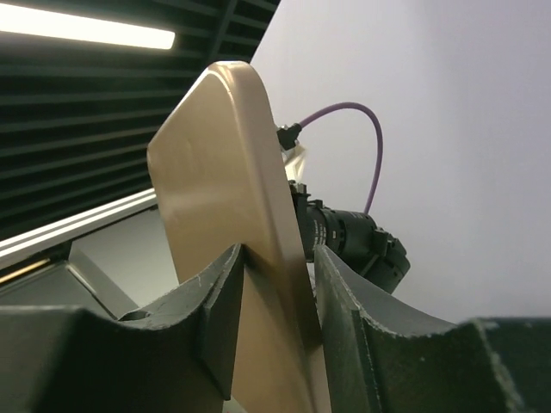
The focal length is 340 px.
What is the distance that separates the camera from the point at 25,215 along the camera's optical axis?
2.809 meters

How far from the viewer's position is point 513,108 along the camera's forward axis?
2.007ft

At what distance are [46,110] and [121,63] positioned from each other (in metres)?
0.615

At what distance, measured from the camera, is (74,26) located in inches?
76.28

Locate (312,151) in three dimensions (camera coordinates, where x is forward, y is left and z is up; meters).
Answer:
(0.778, -0.068, 0.137)

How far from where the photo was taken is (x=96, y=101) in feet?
8.435

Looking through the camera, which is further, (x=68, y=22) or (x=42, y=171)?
(x=42, y=171)

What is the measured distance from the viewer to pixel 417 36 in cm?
63.1

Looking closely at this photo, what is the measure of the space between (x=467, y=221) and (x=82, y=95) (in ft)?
8.414

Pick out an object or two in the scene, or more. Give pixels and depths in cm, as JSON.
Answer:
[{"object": "lid", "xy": [215, 172], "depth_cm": 15.7}]

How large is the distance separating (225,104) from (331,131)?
2.104ft

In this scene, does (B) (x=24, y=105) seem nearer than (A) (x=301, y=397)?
No

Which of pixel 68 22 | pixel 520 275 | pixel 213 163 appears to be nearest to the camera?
pixel 213 163

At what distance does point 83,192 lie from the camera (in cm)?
305.4

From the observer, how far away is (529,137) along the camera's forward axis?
2.024 feet

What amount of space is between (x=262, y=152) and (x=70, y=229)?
74.5 centimetres

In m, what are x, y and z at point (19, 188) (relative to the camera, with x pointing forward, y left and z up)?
(2.479, 1.949, 0.176)

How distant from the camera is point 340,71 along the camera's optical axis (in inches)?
27.97
